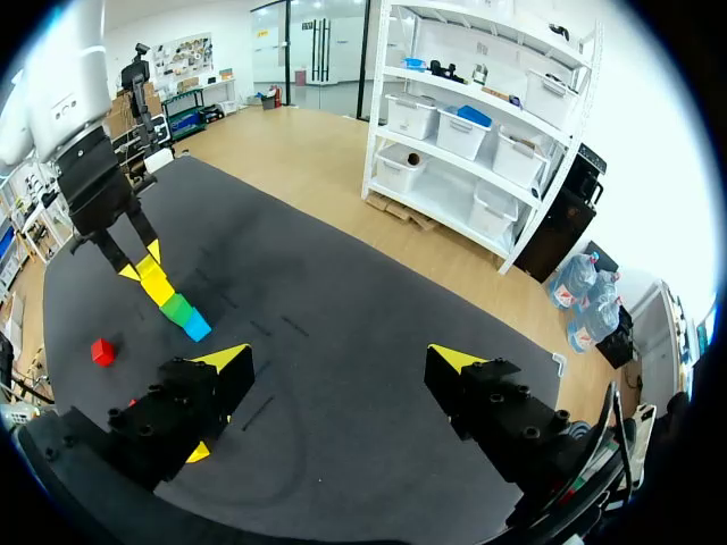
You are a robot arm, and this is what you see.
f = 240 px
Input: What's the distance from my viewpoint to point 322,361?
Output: around 27.2 centimetres
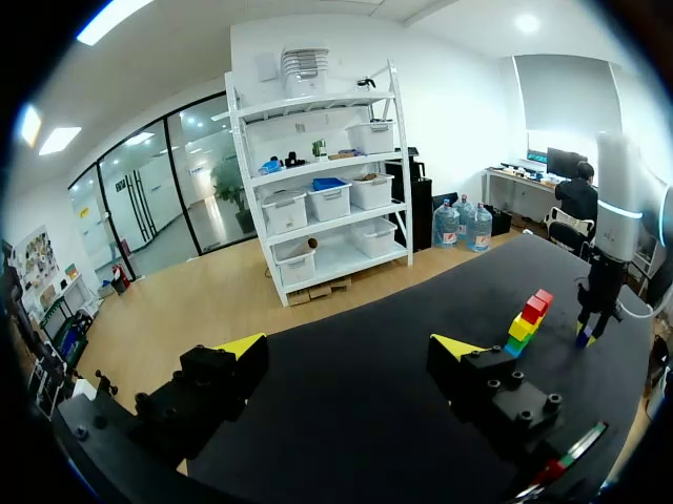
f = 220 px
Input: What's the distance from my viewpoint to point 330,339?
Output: around 41.1 centimetres
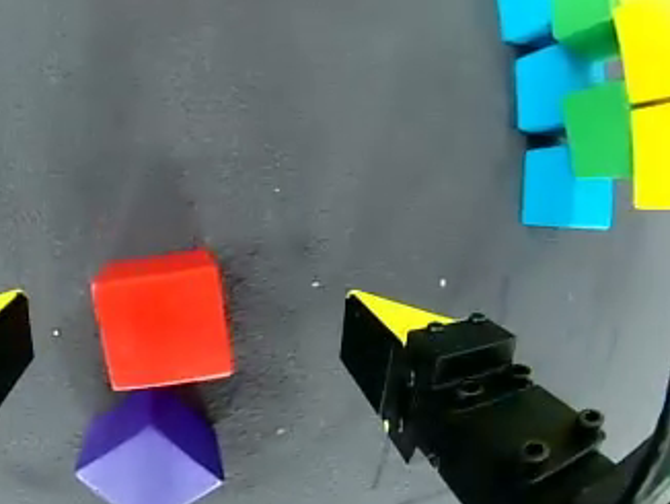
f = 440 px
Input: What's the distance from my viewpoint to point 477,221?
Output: around 15.6 centimetres
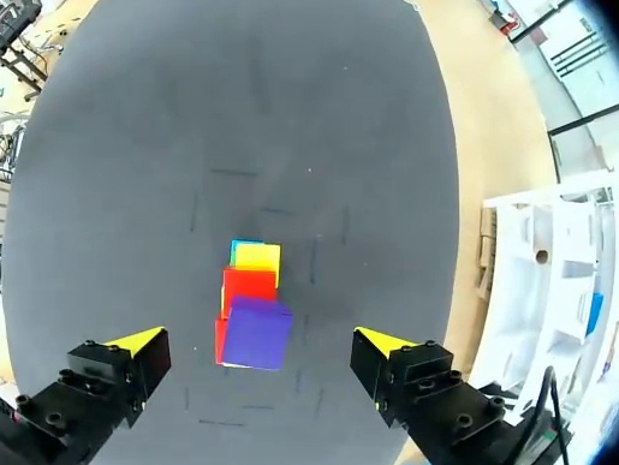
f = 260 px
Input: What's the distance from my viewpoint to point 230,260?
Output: around 24.7 centimetres
